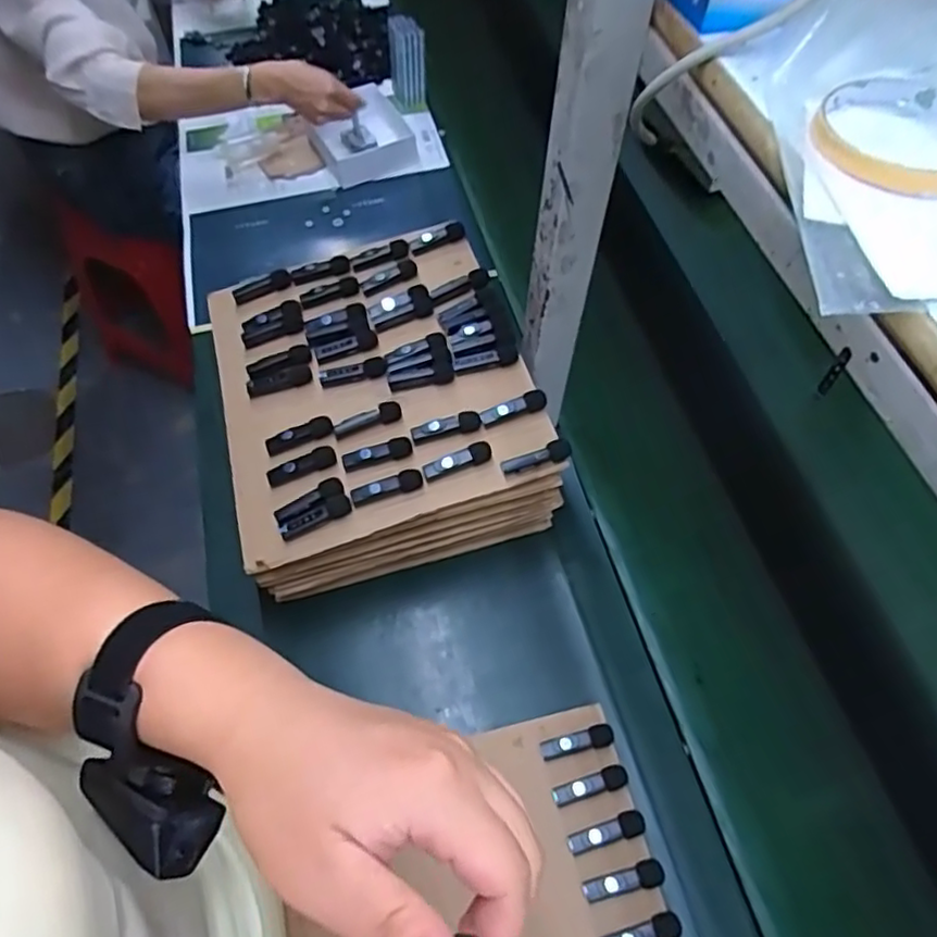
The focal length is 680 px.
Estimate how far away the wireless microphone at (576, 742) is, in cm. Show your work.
Edge pixels: (540, 750), (613, 733)
Real span across the line of sight ≈ 6.7 cm
Span in the image = √((613 - 540)² + (750 - 733)²) = 75 px
Distance = focal length · real span / span in the image = 680 · 6.7 / 75 = 60.7 cm
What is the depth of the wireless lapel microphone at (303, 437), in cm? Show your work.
Edge pixels: (266, 447), (332, 423)
Real span across the line of sight ≈ 6.7 cm
Span in the image = √((332 - 266)² + (447 - 423)²) = 70 px
Distance = focal length · real span / span in the image = 680 · 6.7 / 70 = 65.1 cm
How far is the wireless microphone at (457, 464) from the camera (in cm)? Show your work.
Edge pixels: (423, 473), (491, 449)
Real span across the line of sight ≈ 6.5 cm
Span in the image = √((491 - 423)² + (473 - 449)²) = 72 px
Distance = focal length · real span / span in the image = 680 · 6.5 / 72 = 61.4 cm
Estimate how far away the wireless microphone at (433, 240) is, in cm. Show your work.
Edge pixels: (409, 247), (464, 227)
Real span across the line of sight ≈ 6.6 cm
Span in the image = √((464 - 409)² + (247 - 227)²) = 59 px
Distance = focal length · real span / span in the image = 680 · 6.6 / 59 = 76.1 cm
